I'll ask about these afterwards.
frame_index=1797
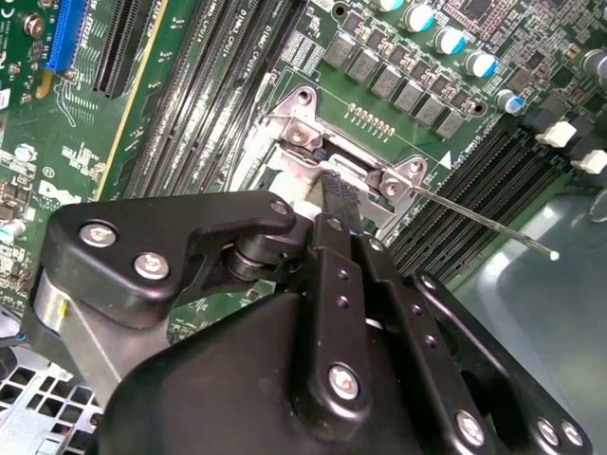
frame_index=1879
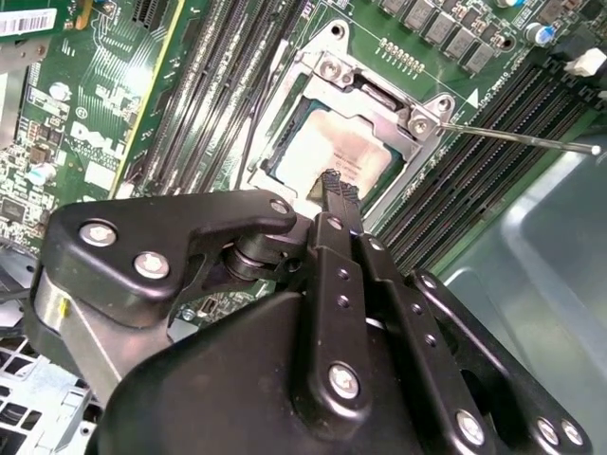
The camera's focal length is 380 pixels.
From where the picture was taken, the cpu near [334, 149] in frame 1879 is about 6.7 in away.
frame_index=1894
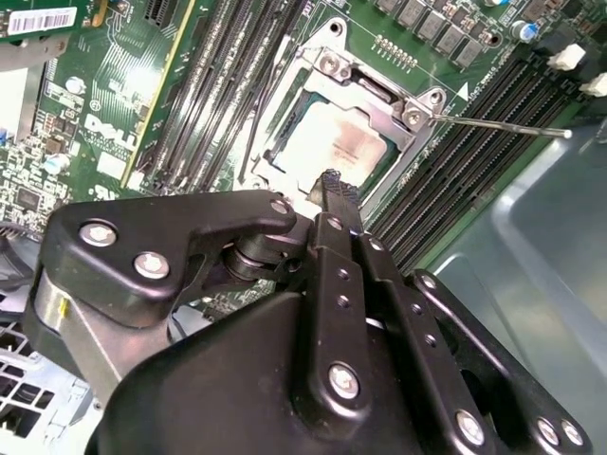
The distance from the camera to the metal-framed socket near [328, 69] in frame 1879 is 6.0 in.
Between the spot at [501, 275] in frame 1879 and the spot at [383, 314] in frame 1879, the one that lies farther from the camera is the spot at [501, 275] in frame 1879.
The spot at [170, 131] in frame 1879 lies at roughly 6.7 in from the camera.
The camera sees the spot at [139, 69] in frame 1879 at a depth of 6.3 in.
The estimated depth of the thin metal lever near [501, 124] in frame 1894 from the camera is 5.2 in.
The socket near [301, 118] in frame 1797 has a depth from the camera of 5.9 in.
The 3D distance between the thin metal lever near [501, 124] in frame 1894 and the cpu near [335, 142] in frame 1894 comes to 2.9 in.
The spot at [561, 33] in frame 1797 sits 5.3 in from the camera.
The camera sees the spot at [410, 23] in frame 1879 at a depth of 5.6 in.
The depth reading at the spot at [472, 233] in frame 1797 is 7.0 in.
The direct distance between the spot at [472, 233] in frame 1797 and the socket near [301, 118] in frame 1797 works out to 3.8 in.
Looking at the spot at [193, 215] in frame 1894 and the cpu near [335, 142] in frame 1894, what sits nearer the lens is the spot at [193, 215] in frame 1894.
